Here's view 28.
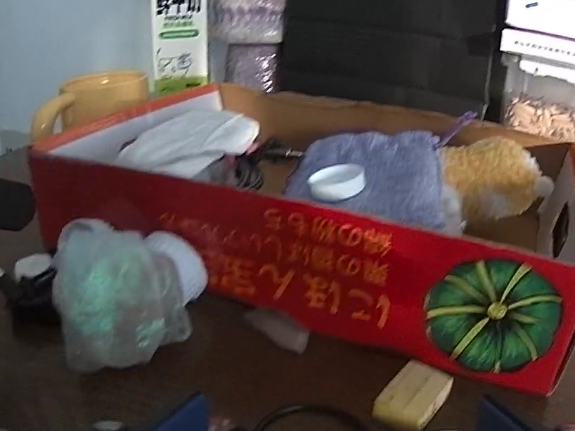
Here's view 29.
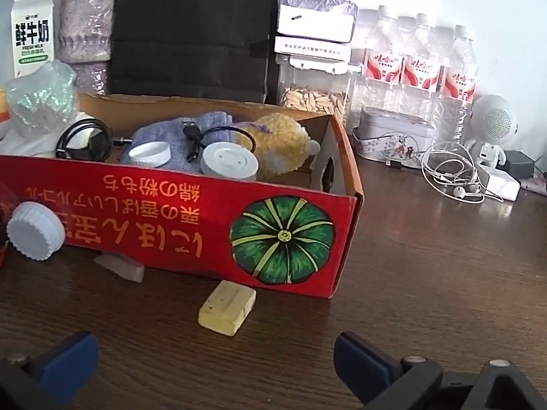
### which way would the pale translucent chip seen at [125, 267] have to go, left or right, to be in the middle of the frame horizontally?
right

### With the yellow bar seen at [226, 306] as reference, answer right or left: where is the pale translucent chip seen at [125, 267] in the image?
left

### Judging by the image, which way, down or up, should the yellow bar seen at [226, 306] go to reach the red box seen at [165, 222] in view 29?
up

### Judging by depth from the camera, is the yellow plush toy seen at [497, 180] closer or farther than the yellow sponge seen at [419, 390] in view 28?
farther

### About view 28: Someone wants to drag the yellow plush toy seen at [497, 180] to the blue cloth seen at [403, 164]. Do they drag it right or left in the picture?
left

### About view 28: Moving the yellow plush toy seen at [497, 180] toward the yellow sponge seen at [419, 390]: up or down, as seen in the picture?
down

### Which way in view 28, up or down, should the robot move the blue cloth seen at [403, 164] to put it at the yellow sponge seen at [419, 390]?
down

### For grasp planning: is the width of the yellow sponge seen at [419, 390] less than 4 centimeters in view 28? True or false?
true

